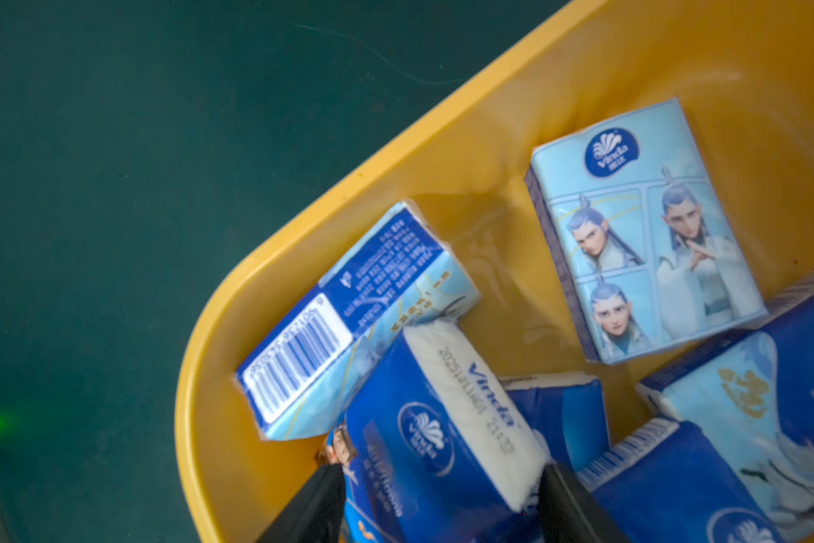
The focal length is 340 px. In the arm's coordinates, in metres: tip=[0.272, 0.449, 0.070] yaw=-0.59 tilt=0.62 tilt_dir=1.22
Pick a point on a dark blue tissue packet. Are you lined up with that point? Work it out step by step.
Dark blue tissue packet: pixel (426, 460)
Spot straight below the gripper: (430, 492)
Error right in the picture ≈ 0.000 m
Error up in the picture ≈ 0.009 m
Picture right, in the arm's axes = (cos(yaw), sin(yaw)) = (cos(-0.59), sin(-0.59)) = (0.831, -0.556)
Picture up, in the arm's axes = (-sin(yaw), cos(yaw)) = (0.556, 0.831)
Move = error right × picture right + error up × picture up = 0.000 × (0.831, -0.556) + 0.009 × (0.556, 0.831) = (0.005, 0.007) m
New position = tip + move = (0.272, 0.449) + (0.005, 0.007) = (0.277, 0.456) m
Length of the move = √(0.005² + 0.007²) = 0.009 m
Lined up (within 0.02 m)? 0.009 < 0.02, so yes
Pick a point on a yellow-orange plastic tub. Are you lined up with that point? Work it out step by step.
Yellow-orange plastic tub: pixel (207, 445)
Spot straight below the gripper: (430, 492)
Error right in the picture ≈ -0.064 m
Error up in the picture ≈ 0.011 m
Picture right, in the arm's axes = (cos(yaw), sin(yaw)) = (cos(-0.59), sin(-0.59)) = (0.831, -0.556)
Picture up, in the arm's axes = (-sin(yaw), cos(yaw)) = (0.556, 0.831)
Move = error right × picture right + error up × picture up = -0.064 × (0.831, -0.556) + 0.011 × (0.556, 0.831) = (-0.047, 0.045) m
New position = tip + move = (0.272, 0.449) + (-0.047, 0.045) = (0.225, 0.494) m
Length of the move = √((-0.047)² + 0.045²) = 0.065 m
Lined up (within 0.02 m)? 0.065 ≥ 0.02, so no
